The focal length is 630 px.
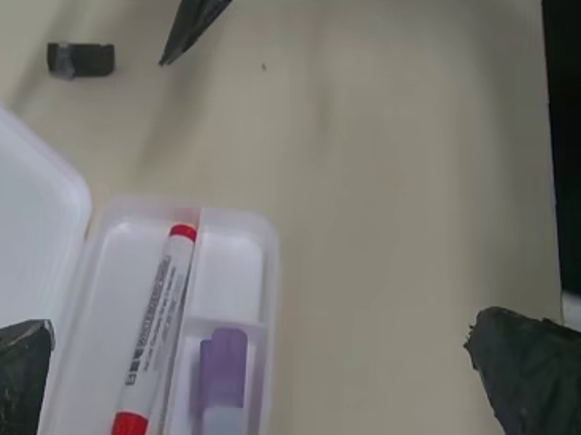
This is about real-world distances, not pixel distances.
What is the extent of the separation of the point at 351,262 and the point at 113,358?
12.6 cm

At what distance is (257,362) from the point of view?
27.1 centimetres

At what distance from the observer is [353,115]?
1.285 ft

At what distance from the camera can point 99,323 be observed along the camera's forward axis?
0.275 metres

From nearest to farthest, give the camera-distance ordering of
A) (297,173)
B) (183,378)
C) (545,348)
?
(545,348) < (183,378) < (297,173)

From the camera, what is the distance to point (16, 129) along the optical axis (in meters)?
0.273

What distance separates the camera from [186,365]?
26.8 cm

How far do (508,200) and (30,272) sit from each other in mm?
255

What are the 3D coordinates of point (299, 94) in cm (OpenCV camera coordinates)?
(0.4, -7.5, 39.7)

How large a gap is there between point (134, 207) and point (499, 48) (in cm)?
28.2

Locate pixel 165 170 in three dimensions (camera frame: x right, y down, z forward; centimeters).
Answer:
(-6.8, -2.6, 34.4)

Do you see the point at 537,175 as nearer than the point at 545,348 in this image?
No

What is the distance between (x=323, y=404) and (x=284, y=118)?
0.181 m

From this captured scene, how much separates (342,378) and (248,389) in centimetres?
4.3

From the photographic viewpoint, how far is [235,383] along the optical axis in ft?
0.847

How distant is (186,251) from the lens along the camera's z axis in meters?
0.303

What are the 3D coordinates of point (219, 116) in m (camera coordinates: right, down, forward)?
(-0.042, -0.059, 0.377)

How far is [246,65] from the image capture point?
0.410 metres

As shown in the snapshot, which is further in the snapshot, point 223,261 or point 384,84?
point 384,84

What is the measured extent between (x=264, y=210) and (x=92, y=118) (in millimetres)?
120

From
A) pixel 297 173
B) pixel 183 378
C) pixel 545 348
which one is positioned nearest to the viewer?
pixel 545 348

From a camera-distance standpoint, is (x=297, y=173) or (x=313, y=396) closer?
(x=313, y=396)

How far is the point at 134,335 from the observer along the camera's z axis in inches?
10.73
